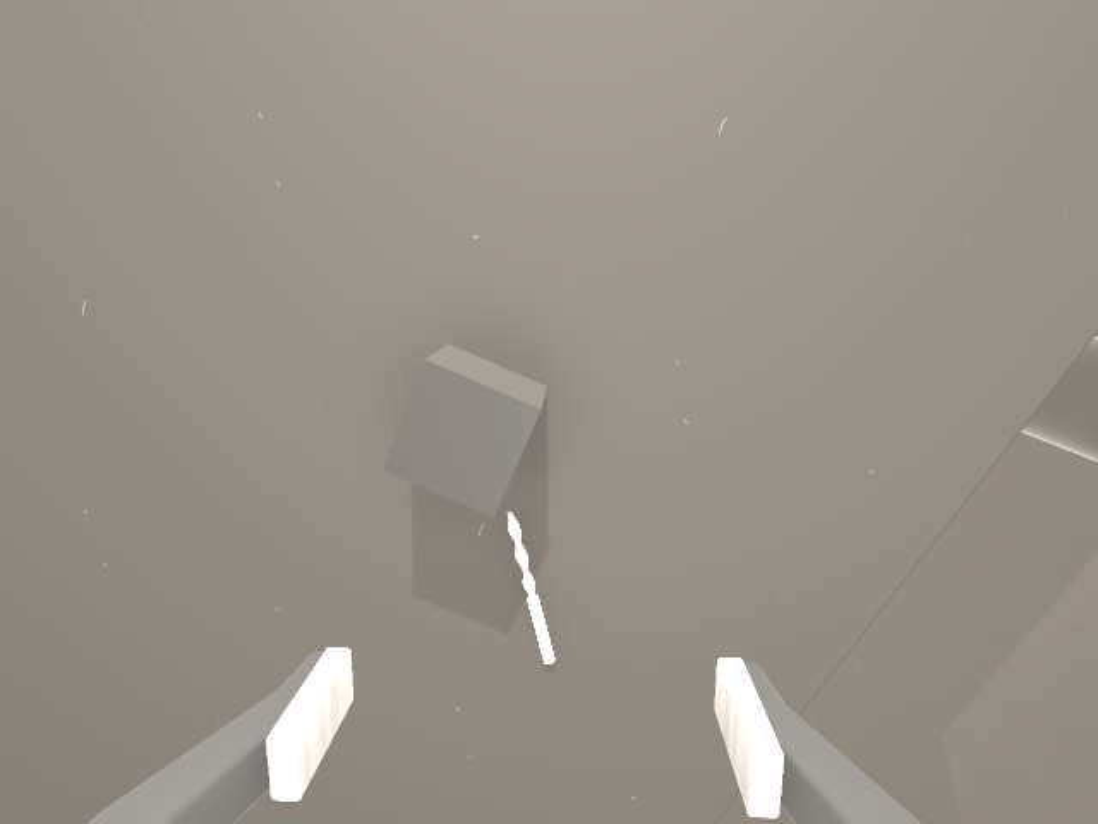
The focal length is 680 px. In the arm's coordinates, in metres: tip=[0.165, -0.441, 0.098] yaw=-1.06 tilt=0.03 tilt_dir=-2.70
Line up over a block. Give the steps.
Block: pixel (465, 428)
Where the gripper would land: (553, 482)
Offset right in the picture ≈ -0.033 m
Offset up in the picture ≈ 0.038 m
Picture right, in the arm's axes = (cos(yaw), sin(yaw)) = (cos(-1.06), sin(-1.06)) = (0.489, -0.872)
Picture up, in the arm's axes = (-sin(yaw), cos(yaw)) = (0.872, 0.489)
Move = offset right × picture right + offset up × picture up = -0.033 × (0.489, -0.872) + 0.038 × (0.872, 0.489) = (0.017, 0.047) m
New position = tip + move = (0.165, -0.441) + (0.017, 0.047) = (0.182, -0.394) m
Distance to move = √(0.017² + 0.047²) = 0.050 m
Lined up before the move (within 0.02 m)? 0.050 ≥ 0.02, so no
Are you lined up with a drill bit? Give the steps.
Drill bit: pixel (530, 591)
Where the gripper would land: (553, 482)
Offset right in the picture ≈ -0.011 m
Offset up in the picture ≈ -0.054 m
Picture right, in the arm's axes = (cos(yaw), sin(yaw)) = (cos(-1.06), sin(-1.06)) = (0.489, -0.872)
Picture up, in the arm's axes = (-sin(yaw), cos(yaw)) = (0.872, 0.489)
Move = offset right × picture right + offset up × picture up = -0.011 × (0.489, -0.872) + (-0.054) × (0.872, 0.489) = (-0.052, -0.017) m
New position = tip + move = (0.165, -0.441) + (-0.052, -0.017) = (0.113, -0.458) m
Distance to move = √((-0.052)² + (-0.017)²) = 0.055 m
Lined up (within 0.02 m)? 0.055 ≥ 0.02, so no
